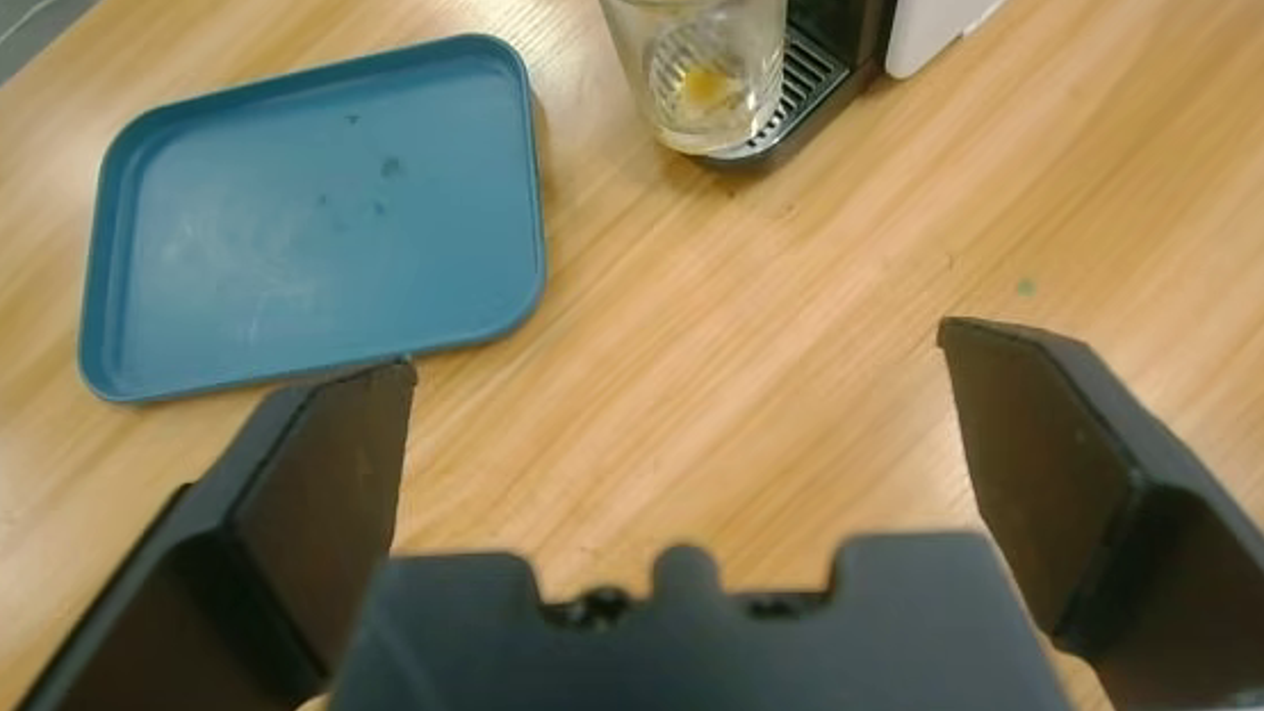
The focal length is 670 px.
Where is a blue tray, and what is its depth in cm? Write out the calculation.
Pixel: (342, 215)
Opposite edges: (91, 257), (537, 177)
Apparent size = sqrt((537 - 91)**2 + (257 - 177)**2) = 453 px
Physical size ~ 24.1 cm
Distance = focal length * physical size / apparent size = 670 * 24.1 / 453 = 35.6 cm
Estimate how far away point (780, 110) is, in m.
0.298
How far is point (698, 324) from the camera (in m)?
0.303
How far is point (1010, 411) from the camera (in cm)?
9.7
